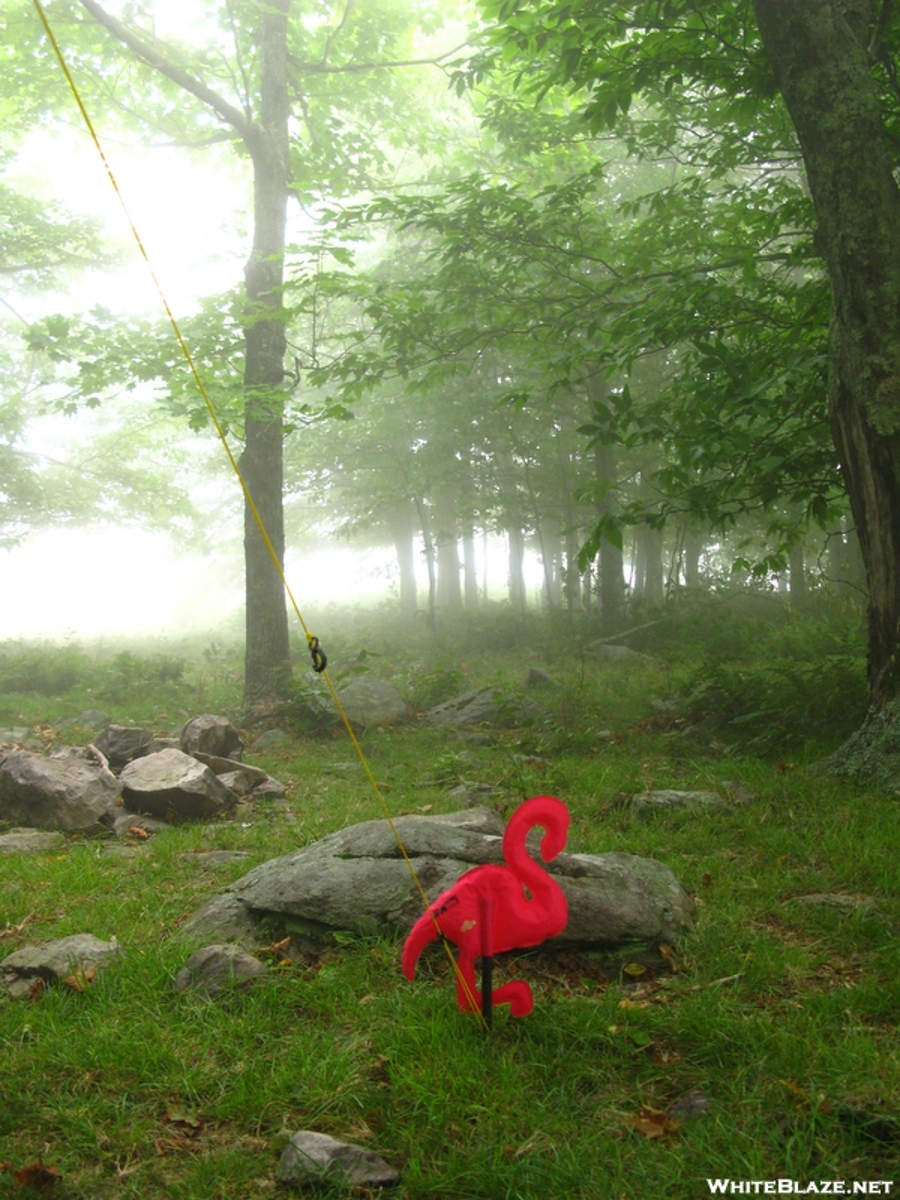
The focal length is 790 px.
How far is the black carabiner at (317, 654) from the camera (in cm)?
367.6
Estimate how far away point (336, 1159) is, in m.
2.402
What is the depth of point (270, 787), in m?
6.844
